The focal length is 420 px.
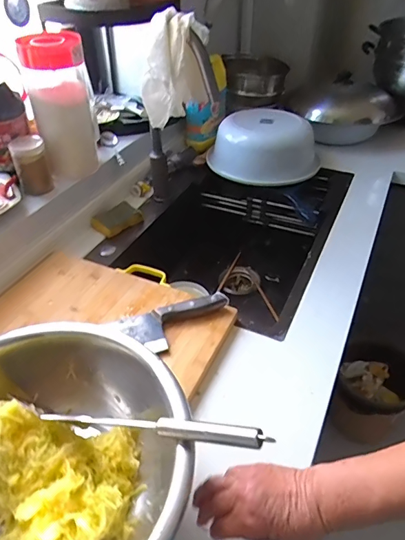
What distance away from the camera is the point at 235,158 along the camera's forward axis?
111.2 centimetres

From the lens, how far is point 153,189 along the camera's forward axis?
104.4 centimetres

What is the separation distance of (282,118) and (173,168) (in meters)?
0.322

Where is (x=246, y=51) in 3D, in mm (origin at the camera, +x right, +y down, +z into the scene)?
(156, -778, 1482)

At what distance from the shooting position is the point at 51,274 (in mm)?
802

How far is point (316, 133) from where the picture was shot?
4.026 feet

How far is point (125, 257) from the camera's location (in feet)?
3.682

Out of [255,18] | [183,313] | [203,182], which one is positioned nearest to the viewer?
[183,313]

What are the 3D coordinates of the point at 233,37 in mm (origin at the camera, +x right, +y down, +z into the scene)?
(106, -801, 1435)

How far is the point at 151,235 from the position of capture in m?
1.128

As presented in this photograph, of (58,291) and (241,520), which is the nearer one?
(241,520)

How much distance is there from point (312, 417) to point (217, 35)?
1.323 metres

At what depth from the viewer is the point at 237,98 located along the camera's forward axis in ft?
4.293

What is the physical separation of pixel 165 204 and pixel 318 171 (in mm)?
457

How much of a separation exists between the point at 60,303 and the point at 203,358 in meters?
0.283

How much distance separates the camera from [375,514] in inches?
14.45

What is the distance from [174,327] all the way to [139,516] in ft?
0.923

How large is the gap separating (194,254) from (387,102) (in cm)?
73.5

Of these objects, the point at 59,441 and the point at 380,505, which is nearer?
the point at 380,505

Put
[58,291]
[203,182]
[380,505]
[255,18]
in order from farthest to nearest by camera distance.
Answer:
[255,18]
[203,182]
[58,291]
[380,505]

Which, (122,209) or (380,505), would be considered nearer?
(380,505)

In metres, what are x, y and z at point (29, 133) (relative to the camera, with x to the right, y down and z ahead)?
(-0.353, -0.279, 0.849)

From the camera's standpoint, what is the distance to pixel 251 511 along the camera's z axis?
398 millimetres
